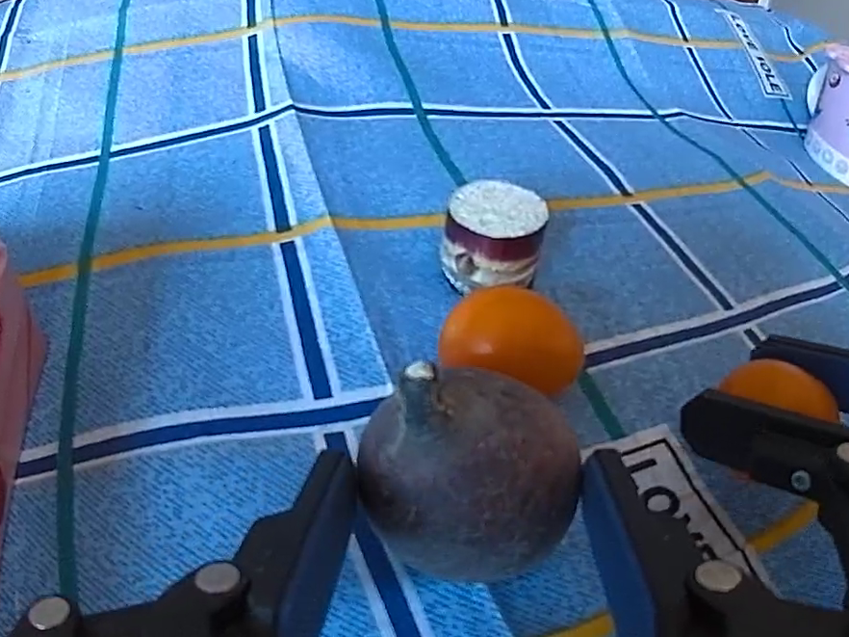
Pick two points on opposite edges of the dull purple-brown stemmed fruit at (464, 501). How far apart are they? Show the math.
Physical size: about 4.3 cm
Edges: (455, 579), (481, 369)
Apparent size = sqrt((481 - 455)^2 + (579 - 369)^2) = 212 px
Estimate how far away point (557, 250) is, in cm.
22.8
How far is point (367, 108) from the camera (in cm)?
26.8
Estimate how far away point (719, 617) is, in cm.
6.7
